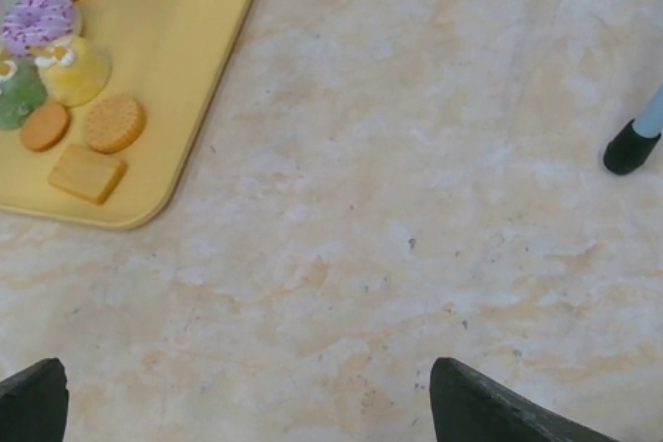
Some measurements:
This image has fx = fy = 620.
How much approach distance remains between the fingertips and the yellow tray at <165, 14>, in mm?

403 millimetres more.

From the tips of the fingers, how far is it to the blue stand at <629, 149>, in mm?

About 266 millimetres from the blue stand at <629, 149>.

In order to align with the dotted biscuit at <115, 121>, should the arm translate left or right?

For the dotted biscuit at <115, 121>, it's left.

